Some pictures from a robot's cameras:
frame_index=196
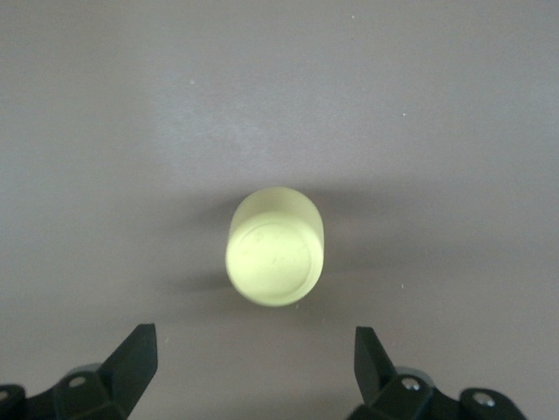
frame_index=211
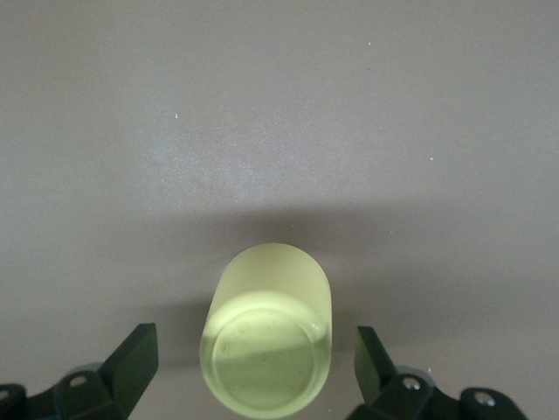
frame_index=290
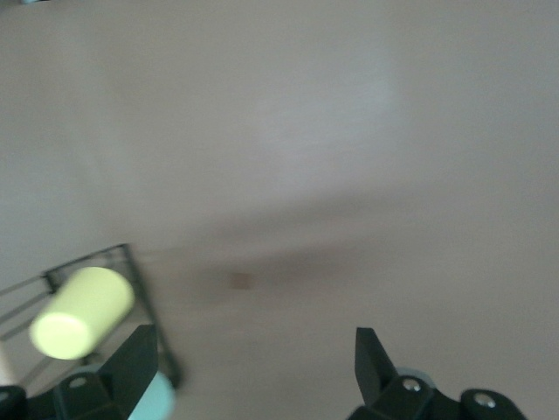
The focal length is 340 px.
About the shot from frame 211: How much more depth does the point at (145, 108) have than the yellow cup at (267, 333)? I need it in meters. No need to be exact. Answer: Something like 0.08 m.
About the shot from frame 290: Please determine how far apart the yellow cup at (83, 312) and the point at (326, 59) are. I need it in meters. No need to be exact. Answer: The distance is about 0.40 m.
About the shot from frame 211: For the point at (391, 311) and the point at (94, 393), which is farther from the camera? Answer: the point at (391, 311)
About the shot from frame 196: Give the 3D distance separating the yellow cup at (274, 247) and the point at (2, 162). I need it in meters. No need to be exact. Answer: ~0.23 m
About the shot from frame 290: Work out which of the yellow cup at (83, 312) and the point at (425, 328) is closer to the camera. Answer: It looks like the yellow cup at (83, 312) is nearer.
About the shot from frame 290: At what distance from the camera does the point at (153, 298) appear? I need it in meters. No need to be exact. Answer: It's about 0.48 m away.
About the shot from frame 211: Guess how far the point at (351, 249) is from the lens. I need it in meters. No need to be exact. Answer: The camera is 0.22 m from the point at (351, 249).
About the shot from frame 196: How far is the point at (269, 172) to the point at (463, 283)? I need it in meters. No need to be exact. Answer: The distance is about 0.18 m.
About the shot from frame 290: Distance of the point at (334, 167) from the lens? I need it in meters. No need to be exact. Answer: Maybe 0.44 m.
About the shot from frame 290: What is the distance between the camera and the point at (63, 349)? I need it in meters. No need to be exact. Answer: 0.33 m, roughly.
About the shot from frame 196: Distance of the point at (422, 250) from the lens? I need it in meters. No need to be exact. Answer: Maybe 0.27 m.
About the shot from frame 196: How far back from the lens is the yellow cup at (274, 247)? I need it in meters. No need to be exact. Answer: About 0.19 m from the camera.
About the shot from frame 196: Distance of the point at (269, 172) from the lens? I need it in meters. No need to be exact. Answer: Somewhere near 0.26 m.
